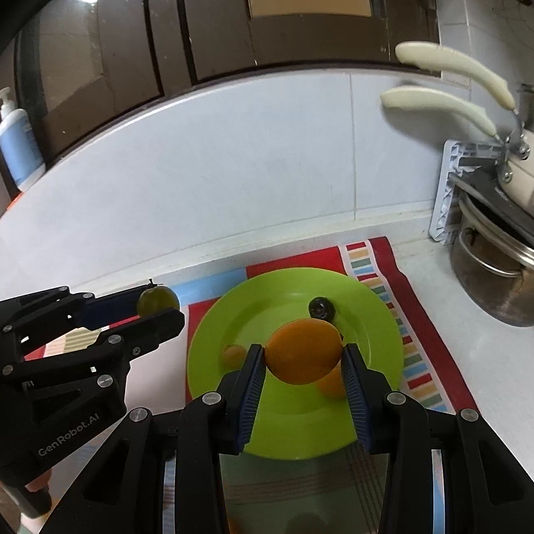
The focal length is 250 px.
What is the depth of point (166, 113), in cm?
19.4
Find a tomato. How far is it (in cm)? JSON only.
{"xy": [157, 300], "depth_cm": 13.9}
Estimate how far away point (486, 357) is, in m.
0.22
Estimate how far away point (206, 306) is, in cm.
31.6
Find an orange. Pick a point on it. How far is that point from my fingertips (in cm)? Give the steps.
Where the fingertips would meet: at (305, 352), depth ≈ 12.9 cm
Orange: at (304, 356), depth ≈ 10.9 cm
Forward = object depth − fingertip depth = 10.9 − 12.9 = -2.0 cm
Right of the fingertips ≈ -0.1 cm
Down from the fingertips ≈ -0.3 cm
Total distance = √(forward² + right² + down²) = √((-2.0)² + (-0.1)² + (-0.3)²) = 2.0 cm
